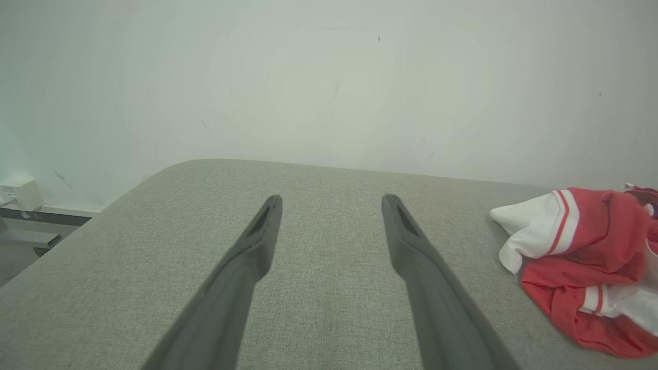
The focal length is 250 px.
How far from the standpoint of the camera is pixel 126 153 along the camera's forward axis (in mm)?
647

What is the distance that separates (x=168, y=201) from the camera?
1.143 ft

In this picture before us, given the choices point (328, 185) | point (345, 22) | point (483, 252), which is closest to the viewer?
point (483, 252)

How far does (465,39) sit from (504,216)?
1.358ft

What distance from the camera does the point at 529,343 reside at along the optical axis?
20.3cm

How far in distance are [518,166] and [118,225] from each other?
0.848 meters

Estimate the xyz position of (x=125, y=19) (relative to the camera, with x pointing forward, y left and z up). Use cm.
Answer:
(51.2, 43.6, 34.4)

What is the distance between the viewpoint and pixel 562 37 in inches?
20.54

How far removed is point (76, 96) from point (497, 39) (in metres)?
0.988

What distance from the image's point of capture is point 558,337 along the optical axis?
20.8cm

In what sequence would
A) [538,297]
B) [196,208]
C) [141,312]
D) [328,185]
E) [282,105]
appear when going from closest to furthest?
[141,312] → [538,297] → [196,208] → [328,185] → [282,105]

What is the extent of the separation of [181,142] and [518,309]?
0.717m

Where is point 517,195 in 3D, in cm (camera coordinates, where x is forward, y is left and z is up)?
(43.9, -33.8, -3.0)

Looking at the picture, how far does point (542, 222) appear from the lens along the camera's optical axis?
0.256m

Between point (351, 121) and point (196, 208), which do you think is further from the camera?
point (351, 121)

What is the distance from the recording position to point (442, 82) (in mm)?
564

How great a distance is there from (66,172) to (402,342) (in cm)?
94.2

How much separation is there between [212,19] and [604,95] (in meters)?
0.928

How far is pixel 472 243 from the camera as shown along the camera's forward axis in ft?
0.977

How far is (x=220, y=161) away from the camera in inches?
19.35

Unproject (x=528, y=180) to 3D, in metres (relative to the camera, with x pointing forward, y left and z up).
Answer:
(0.672, -0.548, -0.005)

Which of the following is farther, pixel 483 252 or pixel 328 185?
pixel 328 185

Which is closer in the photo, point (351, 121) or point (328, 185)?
point (328, 185)
